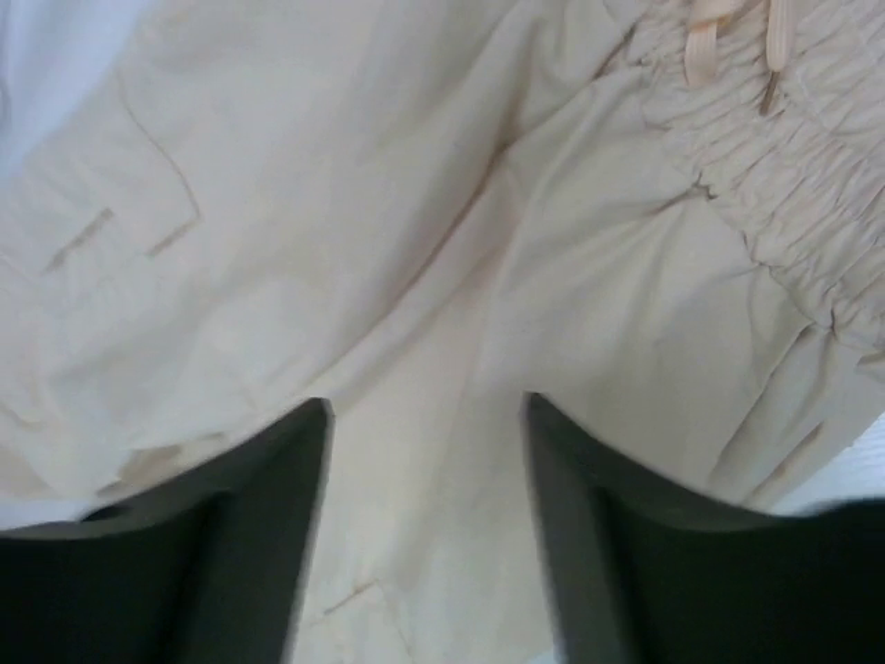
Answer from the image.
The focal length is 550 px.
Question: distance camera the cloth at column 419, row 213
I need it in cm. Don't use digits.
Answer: Twenty-seven centimetres

